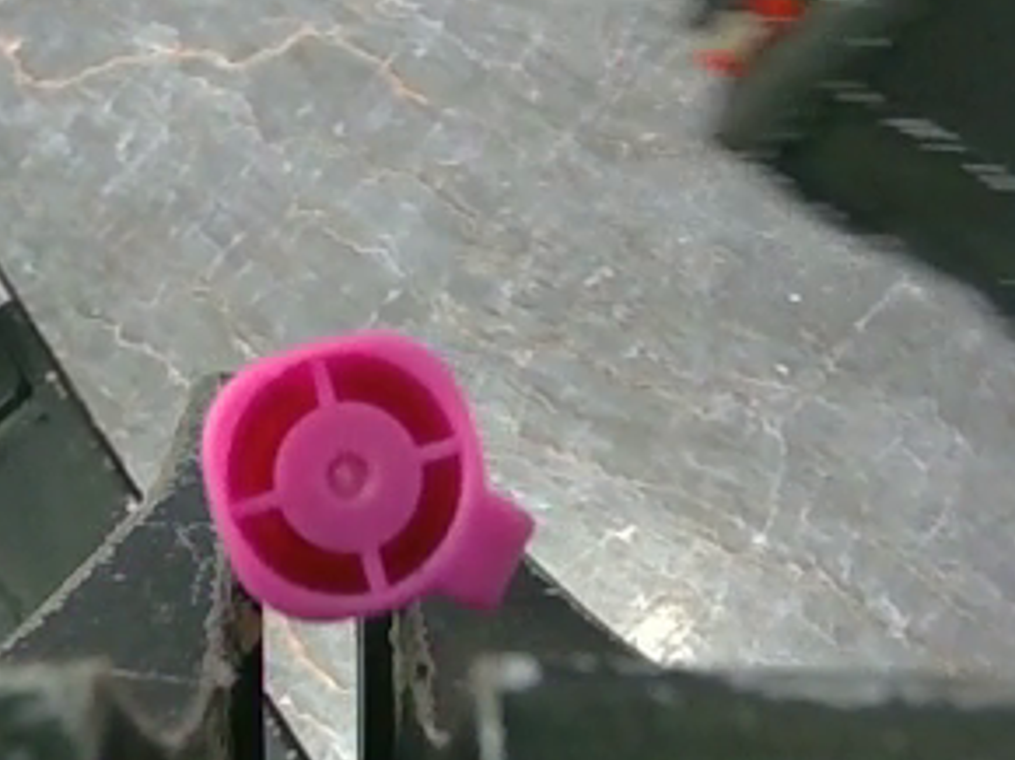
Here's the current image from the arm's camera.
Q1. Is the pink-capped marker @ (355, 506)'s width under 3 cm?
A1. yes

